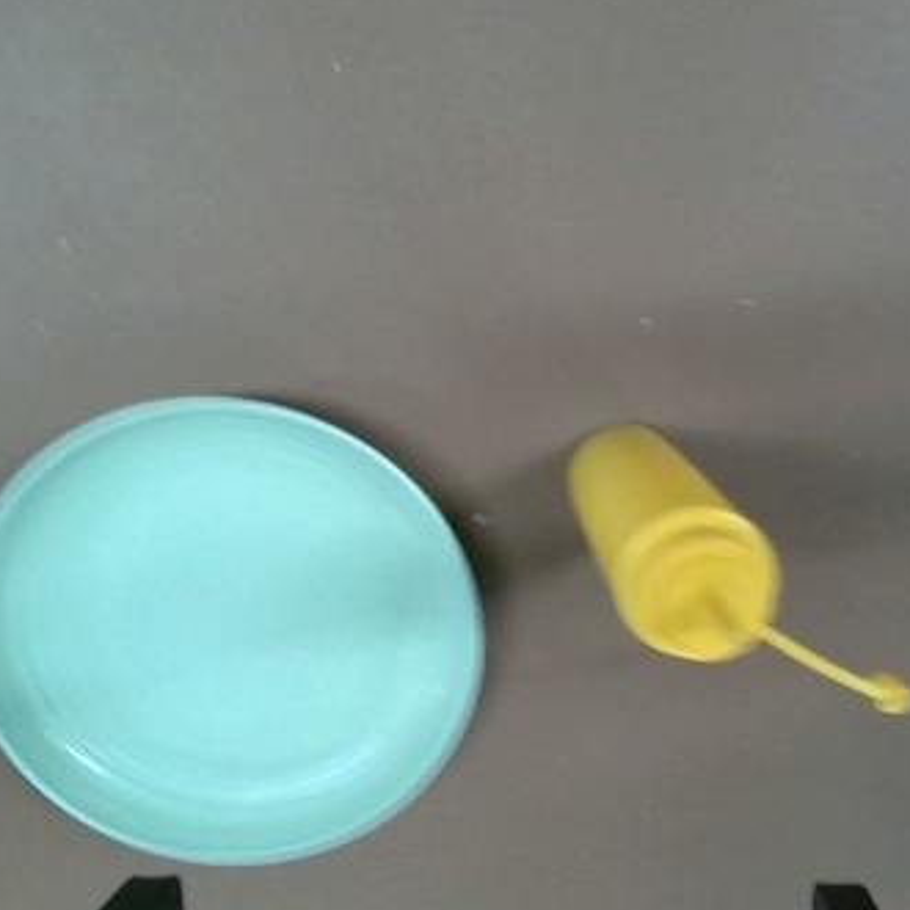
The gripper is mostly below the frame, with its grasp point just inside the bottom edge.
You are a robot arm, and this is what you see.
Q1. Should the end effector go left or right so it's aligned with the mint green plate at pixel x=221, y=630? Use a full sentence.
A1. To center on the mint green plate, the arm must translate left.

Q2. Looking at the image, does the yellow squeeze bottle sit to the right of the end effector? (Y/N)
A2. Y

Q3. Tell me the distance from the viewpoint to the yellow squeeze bottle. Use a full sentence.
A3. The yellow squeeze bottle has a depth from the camera of 31.2 cm.

Q4. 40 cm forward along the gripper axis — would that still leave it short of the mint green plate? (Y/N)
A4. N

